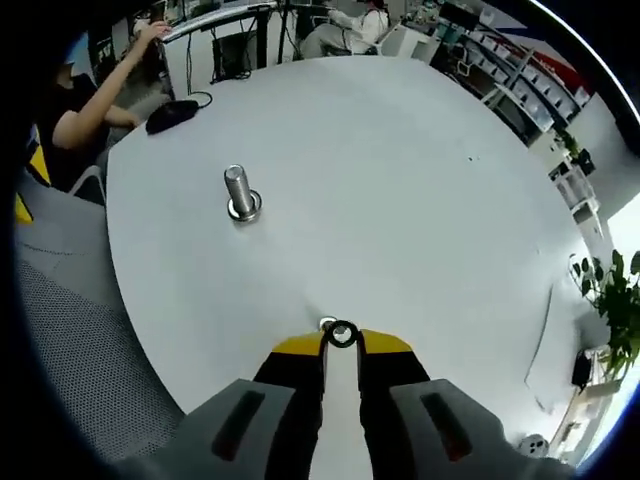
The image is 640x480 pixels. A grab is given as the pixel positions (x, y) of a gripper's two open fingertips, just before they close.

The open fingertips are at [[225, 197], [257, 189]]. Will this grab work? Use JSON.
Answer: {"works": true}

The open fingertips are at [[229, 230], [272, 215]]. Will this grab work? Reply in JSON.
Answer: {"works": false, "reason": "misses"}

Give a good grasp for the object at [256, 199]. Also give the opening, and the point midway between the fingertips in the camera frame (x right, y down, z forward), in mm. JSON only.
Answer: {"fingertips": [[221, 201], [260, 186]], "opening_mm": 41, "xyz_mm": [-86, -43, 182]}

